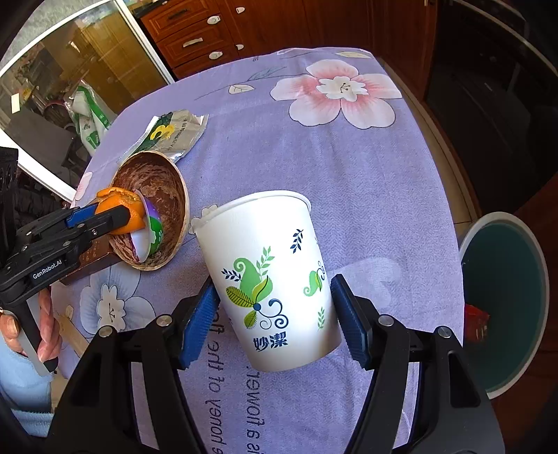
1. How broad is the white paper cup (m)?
0.053 m
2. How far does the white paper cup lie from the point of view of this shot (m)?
0.090 m
